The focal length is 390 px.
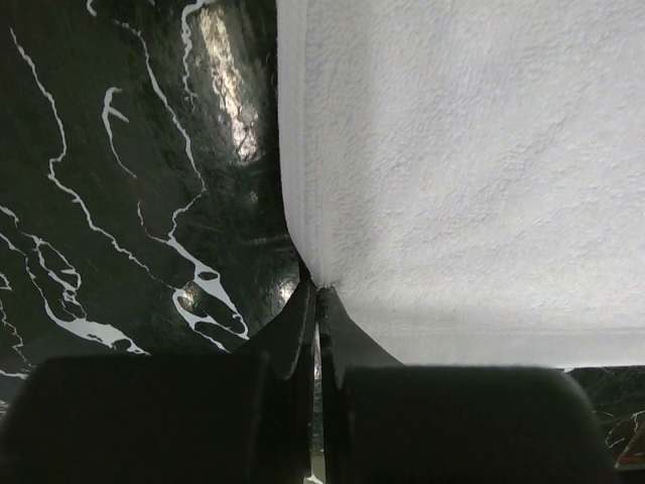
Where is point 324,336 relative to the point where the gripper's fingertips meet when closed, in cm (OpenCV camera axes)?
(0.2, 0.3, -5.4)

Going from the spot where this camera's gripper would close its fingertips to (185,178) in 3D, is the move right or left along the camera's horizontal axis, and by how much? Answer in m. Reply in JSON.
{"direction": "left", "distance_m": 0.042}

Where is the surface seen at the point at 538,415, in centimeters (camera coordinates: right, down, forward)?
(1.8, 1.4, 3.2)

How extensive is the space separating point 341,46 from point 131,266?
0.108m

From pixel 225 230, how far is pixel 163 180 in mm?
26

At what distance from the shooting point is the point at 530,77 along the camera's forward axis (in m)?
0.106

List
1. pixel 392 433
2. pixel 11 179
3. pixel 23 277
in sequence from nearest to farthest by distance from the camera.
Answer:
1. pixel 392 433
2. pixel 11 179
3. pixel 23 277

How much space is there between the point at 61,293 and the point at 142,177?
0.069 m

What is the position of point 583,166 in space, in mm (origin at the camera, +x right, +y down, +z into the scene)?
(81, -25, 122)

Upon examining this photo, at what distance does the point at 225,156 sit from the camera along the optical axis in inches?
4.76

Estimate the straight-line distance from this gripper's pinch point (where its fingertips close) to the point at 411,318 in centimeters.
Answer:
4.0

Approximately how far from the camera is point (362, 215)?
0.131 metres

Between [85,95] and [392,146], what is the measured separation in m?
0.089

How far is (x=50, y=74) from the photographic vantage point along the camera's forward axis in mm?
106

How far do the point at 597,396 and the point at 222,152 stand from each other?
22.1cm

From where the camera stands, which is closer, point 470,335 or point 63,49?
point 63,49

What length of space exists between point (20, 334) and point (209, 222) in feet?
0.361

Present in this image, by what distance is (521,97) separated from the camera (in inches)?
4.29

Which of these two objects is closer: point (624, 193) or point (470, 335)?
point (624, 193)

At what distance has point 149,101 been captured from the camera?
0.111m

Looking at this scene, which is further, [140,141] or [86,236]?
[86,236]

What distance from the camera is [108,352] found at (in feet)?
0.586

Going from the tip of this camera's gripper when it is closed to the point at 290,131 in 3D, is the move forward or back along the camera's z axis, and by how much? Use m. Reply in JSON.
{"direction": "back", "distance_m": 0.035}

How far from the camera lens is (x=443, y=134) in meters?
0.115

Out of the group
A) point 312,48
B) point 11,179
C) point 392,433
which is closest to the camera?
point 392,433

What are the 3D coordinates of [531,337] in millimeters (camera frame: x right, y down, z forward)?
(89, 39, 167)

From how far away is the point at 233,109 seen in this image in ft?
0.368
